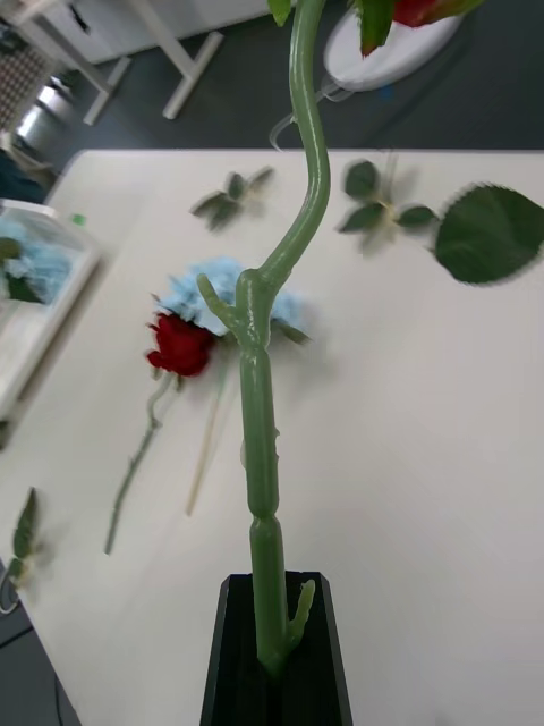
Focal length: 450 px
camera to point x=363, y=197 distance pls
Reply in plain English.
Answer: The distance between the camera and point x=363, y=197 comes out to 514 millimeters.
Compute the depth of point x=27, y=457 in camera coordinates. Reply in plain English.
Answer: The camera sees point x=27, y=457 at a depth of 711 millimeters.
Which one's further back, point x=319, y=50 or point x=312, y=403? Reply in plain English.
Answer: Of point x=319, y=50 and point x=312, y=403, the more distant from the viewpoint is point x=319, y=50.
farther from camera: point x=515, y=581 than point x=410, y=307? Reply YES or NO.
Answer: NO.
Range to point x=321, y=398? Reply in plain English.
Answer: Point x=321, y=398 sits 452 millimeters from the camera.
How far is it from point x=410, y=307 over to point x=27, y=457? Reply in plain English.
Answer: The distance from point x=410, y=307 to point x=27, y=457 is 627 millimeters.
